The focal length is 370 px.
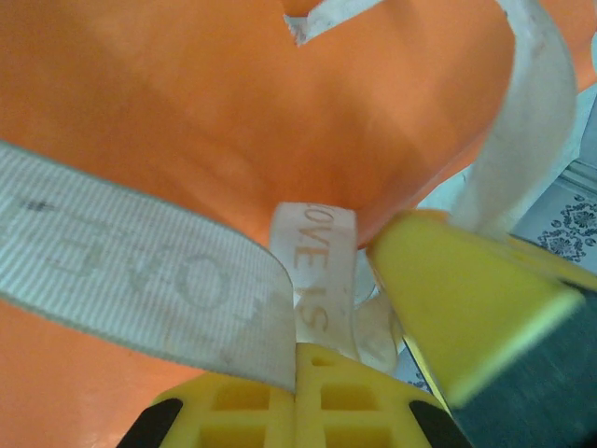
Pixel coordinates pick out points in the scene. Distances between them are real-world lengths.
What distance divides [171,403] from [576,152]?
75.2cm

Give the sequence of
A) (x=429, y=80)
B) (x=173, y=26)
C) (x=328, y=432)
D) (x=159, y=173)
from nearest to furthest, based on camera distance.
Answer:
(x=328, y=432), (x=173, y=26), (x=159, y=173), (x=429, y=80)

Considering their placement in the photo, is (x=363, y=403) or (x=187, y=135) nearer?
(x=363, y=403)

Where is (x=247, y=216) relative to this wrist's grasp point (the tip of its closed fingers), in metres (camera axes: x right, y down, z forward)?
(-0.020, -0.039, 0.067)

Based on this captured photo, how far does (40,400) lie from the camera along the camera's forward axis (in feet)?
0.525

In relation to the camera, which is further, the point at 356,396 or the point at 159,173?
the point at 159,173

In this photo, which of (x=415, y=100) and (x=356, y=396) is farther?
(x=415, y=100)

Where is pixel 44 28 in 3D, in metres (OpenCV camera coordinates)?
(-0.061, -0.049, 0.089)

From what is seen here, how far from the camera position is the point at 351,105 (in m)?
0.154

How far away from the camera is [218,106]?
12.5 centimetres

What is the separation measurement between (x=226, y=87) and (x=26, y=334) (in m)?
0.116

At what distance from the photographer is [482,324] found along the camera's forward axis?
3.01 inches

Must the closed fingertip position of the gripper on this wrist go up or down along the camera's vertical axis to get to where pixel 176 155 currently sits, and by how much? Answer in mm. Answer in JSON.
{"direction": "up", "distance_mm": 59}

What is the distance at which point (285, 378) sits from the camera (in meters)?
0.071

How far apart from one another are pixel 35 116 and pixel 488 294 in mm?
122

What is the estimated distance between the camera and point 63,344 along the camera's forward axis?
146mm

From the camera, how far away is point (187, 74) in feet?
0.371

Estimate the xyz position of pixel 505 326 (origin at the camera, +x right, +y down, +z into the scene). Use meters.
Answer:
(0.043, 0.020, 0.074)

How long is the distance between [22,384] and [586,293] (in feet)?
0.625

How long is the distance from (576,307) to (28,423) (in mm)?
210

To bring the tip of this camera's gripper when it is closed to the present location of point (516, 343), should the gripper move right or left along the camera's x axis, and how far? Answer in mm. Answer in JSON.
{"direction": "right", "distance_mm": 44}

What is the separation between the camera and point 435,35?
15.3 centimetres

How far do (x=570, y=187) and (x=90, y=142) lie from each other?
0.778 meters

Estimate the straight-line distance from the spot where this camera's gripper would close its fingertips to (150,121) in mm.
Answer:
84

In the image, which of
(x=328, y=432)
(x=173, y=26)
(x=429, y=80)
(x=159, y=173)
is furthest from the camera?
(x=429, y=80)

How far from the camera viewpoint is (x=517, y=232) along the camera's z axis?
0.664m

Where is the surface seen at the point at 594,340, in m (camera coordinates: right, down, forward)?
(0.060, 0.023, 0.073)
